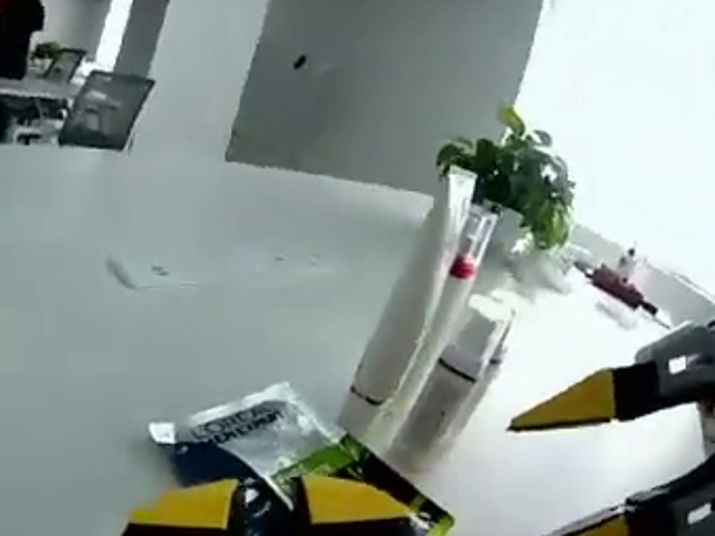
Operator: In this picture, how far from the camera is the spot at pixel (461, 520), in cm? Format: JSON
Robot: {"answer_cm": 24.7}
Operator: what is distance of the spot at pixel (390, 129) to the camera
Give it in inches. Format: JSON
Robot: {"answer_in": 113.5}
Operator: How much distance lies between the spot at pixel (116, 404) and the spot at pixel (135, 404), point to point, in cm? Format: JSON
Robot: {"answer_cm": 1.2}
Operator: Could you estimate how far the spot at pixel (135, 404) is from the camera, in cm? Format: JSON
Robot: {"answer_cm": 24.1}
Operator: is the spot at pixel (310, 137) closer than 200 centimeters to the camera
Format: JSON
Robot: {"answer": false}
